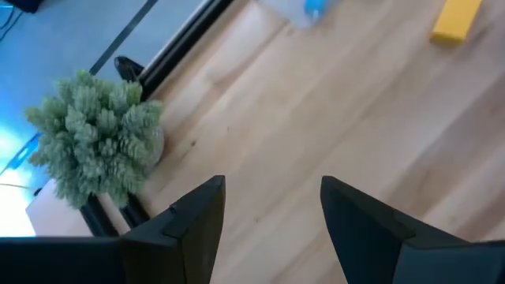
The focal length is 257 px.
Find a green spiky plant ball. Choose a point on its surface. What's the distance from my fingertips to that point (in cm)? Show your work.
Where the fingertips would meet: at (278, 189), depth ~ 11.0 cm
Green spiky plant ball: at (99, 142), depth ~ 25.2 cm
Forward = object depth - fingertip depth = 25.2 - 11.0 = 14.2 cm
Right of the fingertips ~ -16.3 cm
Down from the fingertips ~ -2.1 cm
Distance = sqrt(forward**2 + right**2 + down**2) = sqrt(14.2**2 + (-16.3)**2 + (-2.1)**2) = 21.7 cm
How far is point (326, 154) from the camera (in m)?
0.291
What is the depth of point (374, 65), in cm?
29.2
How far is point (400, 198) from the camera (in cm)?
26.0
